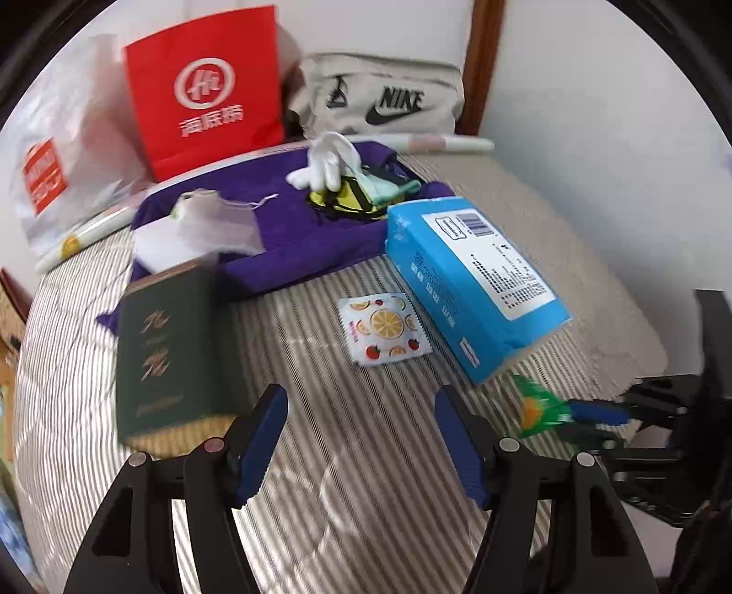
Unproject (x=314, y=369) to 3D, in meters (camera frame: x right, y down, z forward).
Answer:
(-0.035, 0.039, 0.204)

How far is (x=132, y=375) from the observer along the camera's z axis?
122 mm

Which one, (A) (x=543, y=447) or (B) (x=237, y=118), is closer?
(A) (x=543, y=447)

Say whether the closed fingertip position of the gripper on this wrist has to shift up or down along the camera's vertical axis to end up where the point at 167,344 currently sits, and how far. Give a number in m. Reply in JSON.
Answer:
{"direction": "up", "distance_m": 0.019}

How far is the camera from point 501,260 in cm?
20.0

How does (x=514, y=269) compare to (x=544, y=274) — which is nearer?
(x=514, y=269)

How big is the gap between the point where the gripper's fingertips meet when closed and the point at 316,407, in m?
0.070

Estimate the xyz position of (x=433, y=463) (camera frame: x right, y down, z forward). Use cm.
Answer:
(4.9, 10.0, 17.0)

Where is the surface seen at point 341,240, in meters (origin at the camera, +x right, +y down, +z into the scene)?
(-0.017, -0.066, 0.234)

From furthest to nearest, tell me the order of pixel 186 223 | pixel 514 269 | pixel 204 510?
pixel 186 223
pixel 514 269
pixel 204 510

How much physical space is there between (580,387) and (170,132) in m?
0.615

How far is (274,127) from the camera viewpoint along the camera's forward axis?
1.192 feet

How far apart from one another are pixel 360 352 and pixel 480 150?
0.515m

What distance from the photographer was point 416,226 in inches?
8.41

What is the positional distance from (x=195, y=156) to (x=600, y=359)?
61.8cm

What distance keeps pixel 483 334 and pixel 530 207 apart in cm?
35.2

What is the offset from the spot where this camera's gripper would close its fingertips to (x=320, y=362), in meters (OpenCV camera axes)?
(-0.031, -0.001, 0.077)

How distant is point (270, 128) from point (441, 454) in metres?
0.487

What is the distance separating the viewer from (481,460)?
0.067m

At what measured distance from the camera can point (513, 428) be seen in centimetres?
18.6

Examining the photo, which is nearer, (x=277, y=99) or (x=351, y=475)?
(x=351, y=475)

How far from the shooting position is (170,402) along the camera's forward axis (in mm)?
117

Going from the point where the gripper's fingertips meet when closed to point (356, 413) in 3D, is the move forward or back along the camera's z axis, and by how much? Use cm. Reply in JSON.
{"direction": "forward", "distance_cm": 5.7}

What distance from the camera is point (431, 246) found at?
203 mm

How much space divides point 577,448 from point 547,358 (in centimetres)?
9.2

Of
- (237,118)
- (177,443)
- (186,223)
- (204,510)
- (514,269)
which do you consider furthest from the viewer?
(237,118)

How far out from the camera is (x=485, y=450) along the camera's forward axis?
0.232 ft
